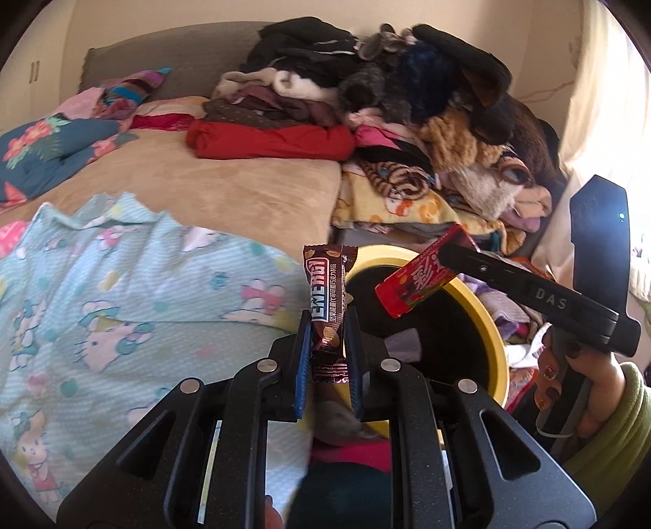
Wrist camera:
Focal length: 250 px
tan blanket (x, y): (212,179)
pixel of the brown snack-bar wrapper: (328,309)
